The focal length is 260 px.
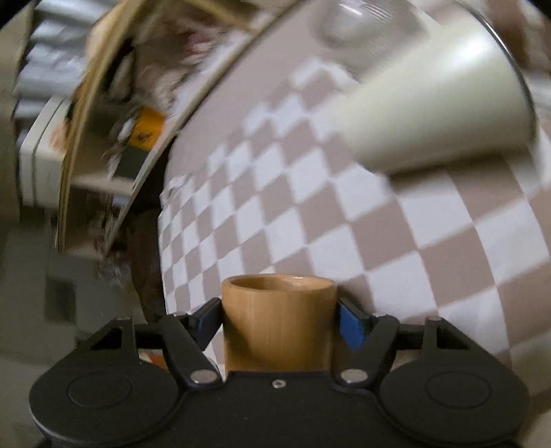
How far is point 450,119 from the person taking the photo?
9.0 cm

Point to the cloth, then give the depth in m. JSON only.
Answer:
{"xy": [344, 224], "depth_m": 0.185}

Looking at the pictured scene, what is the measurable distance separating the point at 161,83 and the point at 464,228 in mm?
745

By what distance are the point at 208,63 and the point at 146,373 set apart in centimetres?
67.8

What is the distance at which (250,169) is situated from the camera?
0.891 ft

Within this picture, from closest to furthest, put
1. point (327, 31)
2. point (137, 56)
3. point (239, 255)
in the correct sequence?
point (327, 31) → point (239, 255) → point (137, 56)

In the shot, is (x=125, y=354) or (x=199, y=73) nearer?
(x=125, y=354)

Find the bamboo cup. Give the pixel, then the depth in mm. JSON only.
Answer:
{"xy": [278, 324], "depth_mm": 109}

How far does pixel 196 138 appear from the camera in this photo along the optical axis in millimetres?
507

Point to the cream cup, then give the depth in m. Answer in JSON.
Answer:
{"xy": [437, 114], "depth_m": 0.092}

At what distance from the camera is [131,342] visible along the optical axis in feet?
0.21

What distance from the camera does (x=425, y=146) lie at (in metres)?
0.11

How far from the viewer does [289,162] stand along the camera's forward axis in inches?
9.15

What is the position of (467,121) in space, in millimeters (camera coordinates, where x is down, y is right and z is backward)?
(-54, 85, -85)

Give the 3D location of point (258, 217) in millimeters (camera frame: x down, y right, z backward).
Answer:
(-22, -23, -252)

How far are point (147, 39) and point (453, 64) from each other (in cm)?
69.1

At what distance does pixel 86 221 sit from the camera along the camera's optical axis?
3.692ft

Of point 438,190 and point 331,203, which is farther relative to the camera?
point 331,203

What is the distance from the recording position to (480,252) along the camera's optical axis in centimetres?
11.7

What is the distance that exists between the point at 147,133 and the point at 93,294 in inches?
69.69
